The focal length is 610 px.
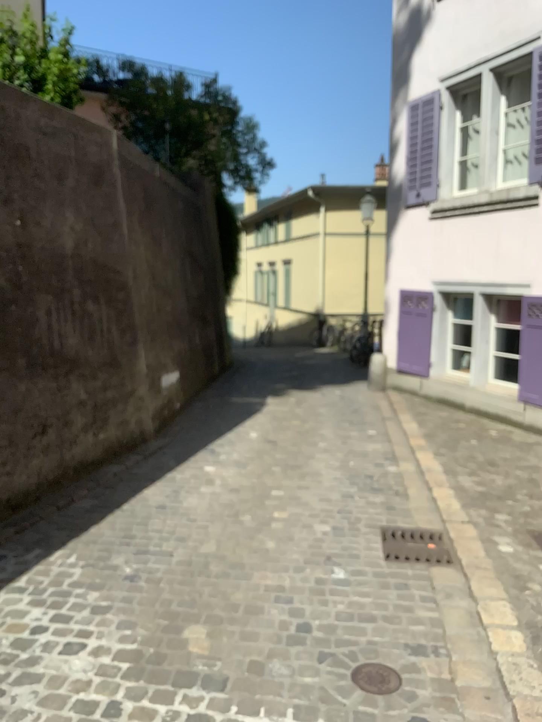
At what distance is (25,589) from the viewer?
2.84 metres

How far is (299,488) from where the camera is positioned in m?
4.47

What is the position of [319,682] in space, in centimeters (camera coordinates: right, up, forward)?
(17, -117, 221)

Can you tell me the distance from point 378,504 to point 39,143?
3.44 meters

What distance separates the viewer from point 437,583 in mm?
2979

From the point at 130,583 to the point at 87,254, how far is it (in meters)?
2.77

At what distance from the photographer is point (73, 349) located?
451 centimetres

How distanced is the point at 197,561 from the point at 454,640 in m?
1.31

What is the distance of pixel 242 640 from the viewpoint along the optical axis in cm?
245

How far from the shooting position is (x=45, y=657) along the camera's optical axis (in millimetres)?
2324

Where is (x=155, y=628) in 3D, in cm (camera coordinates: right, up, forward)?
(-48, -111, 251)

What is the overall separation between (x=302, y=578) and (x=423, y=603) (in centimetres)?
59

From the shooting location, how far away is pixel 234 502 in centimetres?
411

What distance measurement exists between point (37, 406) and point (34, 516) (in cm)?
72

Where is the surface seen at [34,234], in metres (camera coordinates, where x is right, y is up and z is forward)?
(-1.62, 0.85, 4.16)

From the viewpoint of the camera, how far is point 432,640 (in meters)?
2.49

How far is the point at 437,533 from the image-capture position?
143 inches
